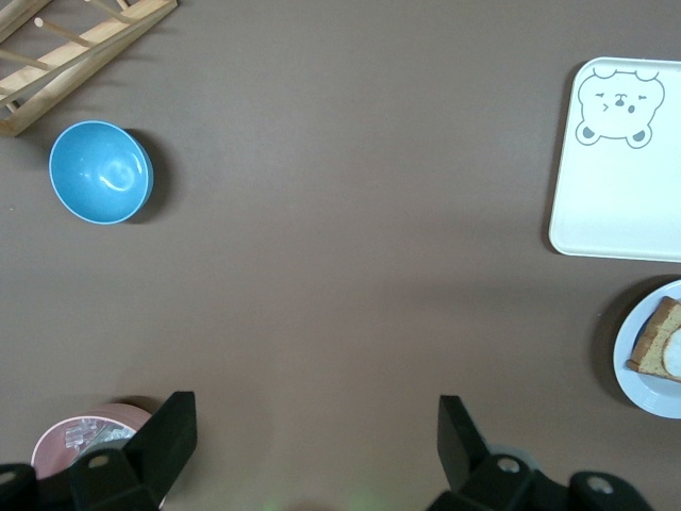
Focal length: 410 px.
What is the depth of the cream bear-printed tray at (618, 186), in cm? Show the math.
True span: about 26.8 cm
Opposite edges: (614, 256), (625, 60)
Span in the image = sqrt((625 - 614)^2 + (256 - 60)^2) = 196 px
Distance from the camera = focal length * true span / span in the image = 410 * 26.8 / 196 = 56.1 cm
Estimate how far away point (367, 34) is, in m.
0.55
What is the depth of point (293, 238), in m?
0.61
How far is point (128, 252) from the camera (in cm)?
61.8
